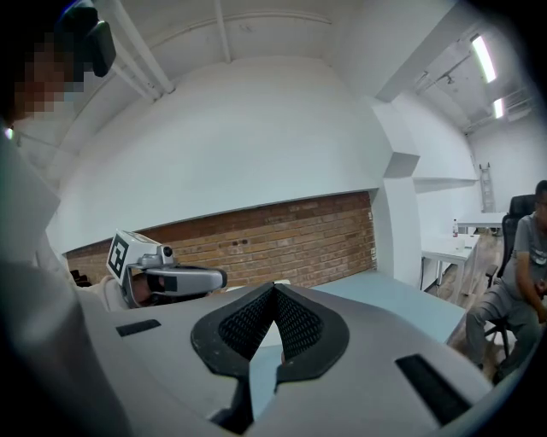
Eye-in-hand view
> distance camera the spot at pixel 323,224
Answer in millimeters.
The camera is 932 mm from the spot at pixel 323,224.
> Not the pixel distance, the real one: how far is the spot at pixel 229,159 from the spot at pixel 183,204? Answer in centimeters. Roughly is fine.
Straight line: 43 cm.
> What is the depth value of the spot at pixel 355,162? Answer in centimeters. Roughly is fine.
Close to 81 cm.
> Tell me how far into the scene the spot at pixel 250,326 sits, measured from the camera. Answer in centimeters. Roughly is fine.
Depth: 7 cm.
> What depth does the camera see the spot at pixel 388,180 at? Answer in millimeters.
Roughly 765 mm.
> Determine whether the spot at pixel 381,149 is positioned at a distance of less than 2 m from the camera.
Yes
